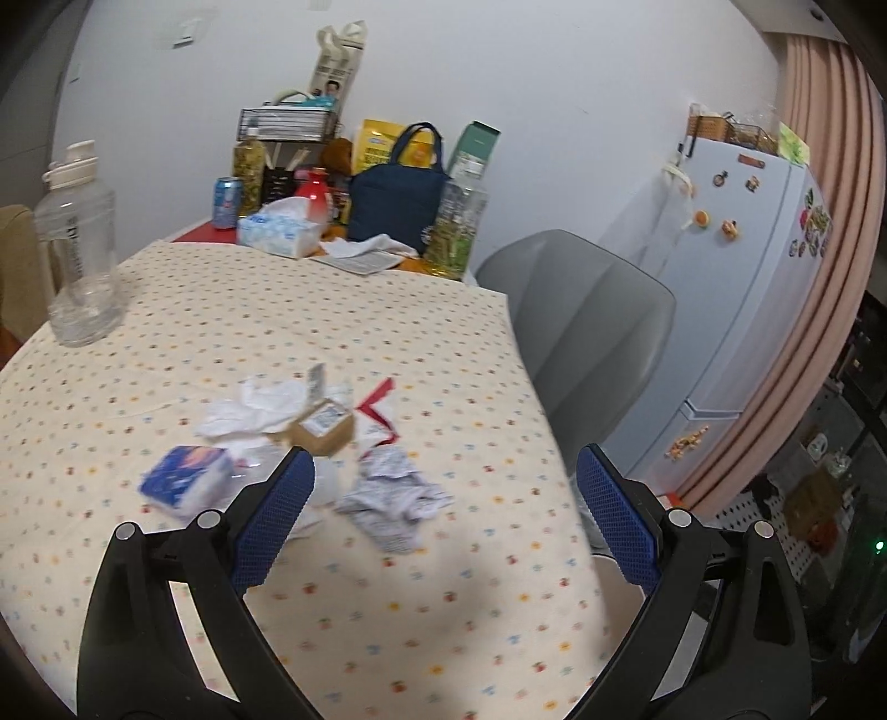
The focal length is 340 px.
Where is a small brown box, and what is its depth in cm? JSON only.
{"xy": [325, 428], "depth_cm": 23.5}
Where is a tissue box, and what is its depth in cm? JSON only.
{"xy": [192, 476], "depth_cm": 14.6}
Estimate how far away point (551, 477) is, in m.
0.294
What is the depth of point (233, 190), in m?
0.556
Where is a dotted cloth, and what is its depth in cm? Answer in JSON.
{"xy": [485, 623], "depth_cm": 16.6}
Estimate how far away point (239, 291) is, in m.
0.406
